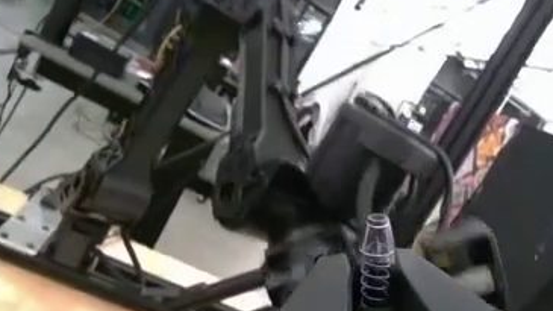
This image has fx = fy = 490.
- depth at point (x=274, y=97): 42 cm
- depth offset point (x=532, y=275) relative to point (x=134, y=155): 226 cm
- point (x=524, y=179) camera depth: 330 cm
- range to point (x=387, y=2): 466 cm
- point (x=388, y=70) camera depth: 460 cm
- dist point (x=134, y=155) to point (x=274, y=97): 23 cm
